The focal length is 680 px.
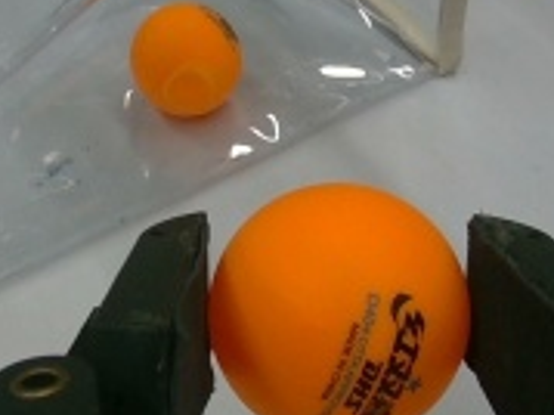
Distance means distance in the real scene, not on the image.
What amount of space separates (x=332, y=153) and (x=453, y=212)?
49 mm

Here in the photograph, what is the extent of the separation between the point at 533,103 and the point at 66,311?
19.4 cm

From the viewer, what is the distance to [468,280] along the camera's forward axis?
9.5 centimetres

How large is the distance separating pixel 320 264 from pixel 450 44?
211 millimetres

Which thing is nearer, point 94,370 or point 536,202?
point 94,370

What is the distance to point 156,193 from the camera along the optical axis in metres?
0.236

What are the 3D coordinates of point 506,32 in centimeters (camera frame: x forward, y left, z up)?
(29.8, -10.1, 7.7)

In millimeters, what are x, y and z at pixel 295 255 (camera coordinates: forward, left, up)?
(84, -2, -6)

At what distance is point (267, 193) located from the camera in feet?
0.783

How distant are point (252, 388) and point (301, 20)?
23.6 centimetres

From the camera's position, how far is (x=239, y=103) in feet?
0.866

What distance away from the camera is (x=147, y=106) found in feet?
0.856

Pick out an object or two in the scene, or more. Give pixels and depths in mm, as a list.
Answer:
- bag [17, 44]: 278 mm
- orange ball [341, 311]: 80 mm

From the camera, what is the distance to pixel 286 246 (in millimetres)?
86

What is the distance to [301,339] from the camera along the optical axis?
81 millimetres

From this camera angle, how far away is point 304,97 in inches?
10.54

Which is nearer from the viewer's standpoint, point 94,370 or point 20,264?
point 94,370

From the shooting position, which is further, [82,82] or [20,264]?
[82,82]
